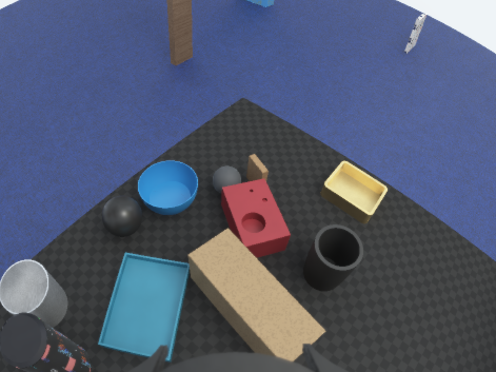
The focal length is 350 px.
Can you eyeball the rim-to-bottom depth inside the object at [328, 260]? Roughly 7.1 centimeters
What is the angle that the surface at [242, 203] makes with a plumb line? Roughly 90°
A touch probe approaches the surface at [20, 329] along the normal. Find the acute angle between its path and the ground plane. Roughly 90°
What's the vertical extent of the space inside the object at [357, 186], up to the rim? Roughly 2.0 centimeters
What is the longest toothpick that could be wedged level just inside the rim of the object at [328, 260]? Roughly 5.3 centimeters
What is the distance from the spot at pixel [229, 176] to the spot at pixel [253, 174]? Roughly 4.5 centimeters
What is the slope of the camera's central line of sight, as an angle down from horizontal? Roughly 51°
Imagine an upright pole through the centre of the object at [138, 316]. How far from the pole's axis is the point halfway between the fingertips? Roughly 14.1 centimeters
